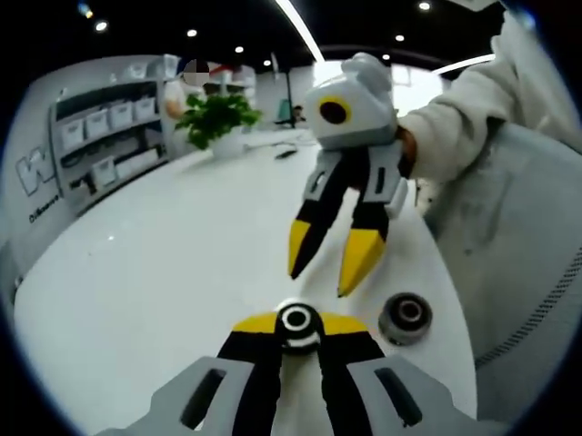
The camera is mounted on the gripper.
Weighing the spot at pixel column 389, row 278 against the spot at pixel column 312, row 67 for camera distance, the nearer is the spot at pixel column 389, row 278.
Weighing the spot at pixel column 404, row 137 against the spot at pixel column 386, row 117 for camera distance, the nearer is the spot at pixel column 386, row 117.
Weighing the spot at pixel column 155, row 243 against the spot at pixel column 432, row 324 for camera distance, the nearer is the spot at pixel column 432, row 324.
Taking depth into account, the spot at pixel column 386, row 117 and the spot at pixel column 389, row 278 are 0.145 meters apart.
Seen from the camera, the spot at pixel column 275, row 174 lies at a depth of 0.466 meters.
